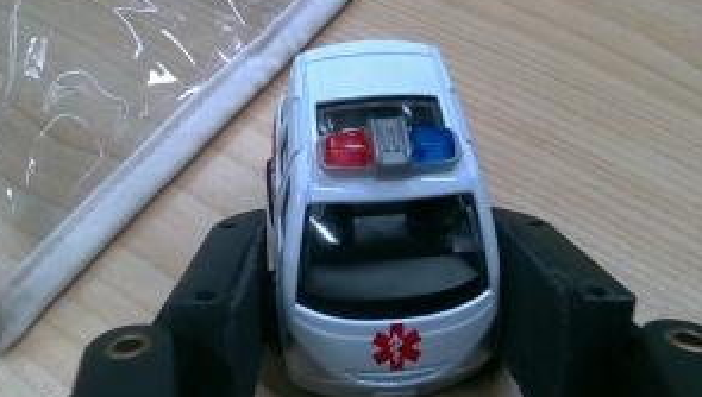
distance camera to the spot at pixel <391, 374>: 7.9 centimetres
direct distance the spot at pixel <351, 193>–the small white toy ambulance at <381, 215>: 0.7 centimetres
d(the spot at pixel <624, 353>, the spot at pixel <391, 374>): 3.2 centimetres
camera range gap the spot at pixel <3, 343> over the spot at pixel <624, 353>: 3.4 centimetres
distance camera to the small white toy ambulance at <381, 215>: 8.3 centimetres
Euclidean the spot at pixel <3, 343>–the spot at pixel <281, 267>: 6.7 centimetres
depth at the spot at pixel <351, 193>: 8.0 centimetres
